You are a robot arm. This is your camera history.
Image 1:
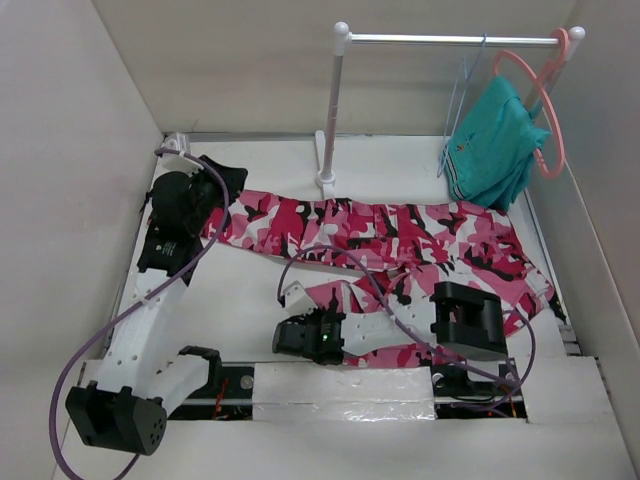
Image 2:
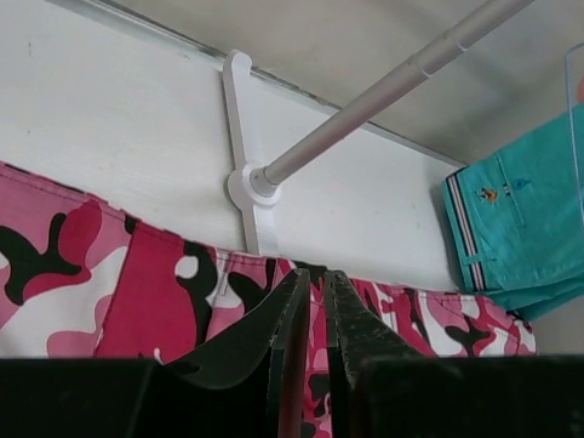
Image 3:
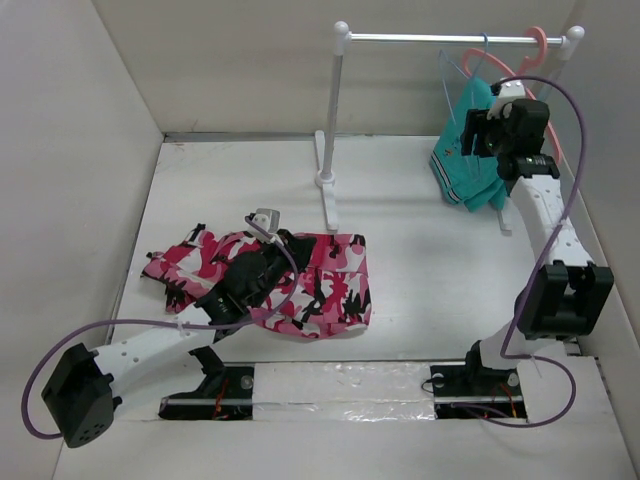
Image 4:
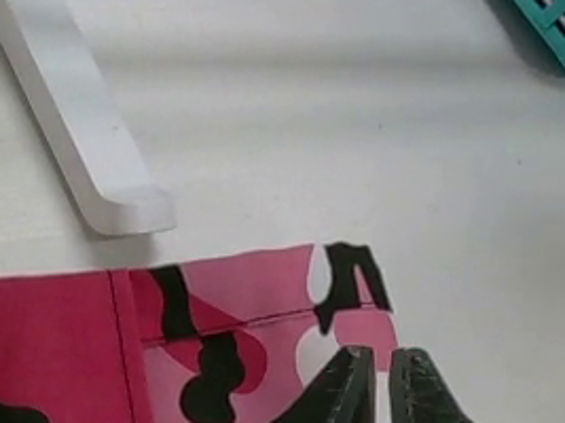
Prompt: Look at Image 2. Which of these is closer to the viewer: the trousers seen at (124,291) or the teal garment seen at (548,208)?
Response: The trousers

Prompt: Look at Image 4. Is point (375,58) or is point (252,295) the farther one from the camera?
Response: Point (375,58)

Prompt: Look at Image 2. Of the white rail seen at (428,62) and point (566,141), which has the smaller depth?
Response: The white rail seen at (428,62)

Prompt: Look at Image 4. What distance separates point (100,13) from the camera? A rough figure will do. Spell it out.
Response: Eighteen inches

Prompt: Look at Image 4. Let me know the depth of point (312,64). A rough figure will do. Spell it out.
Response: Nineteen inches

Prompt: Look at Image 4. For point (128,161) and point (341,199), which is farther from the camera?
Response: Point (341,199)

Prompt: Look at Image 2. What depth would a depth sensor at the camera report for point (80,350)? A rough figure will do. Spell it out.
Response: Fifteen inches

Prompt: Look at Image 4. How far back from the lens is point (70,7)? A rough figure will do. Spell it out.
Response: Eighteen inches

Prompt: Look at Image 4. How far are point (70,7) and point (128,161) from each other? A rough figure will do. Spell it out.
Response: Four inches

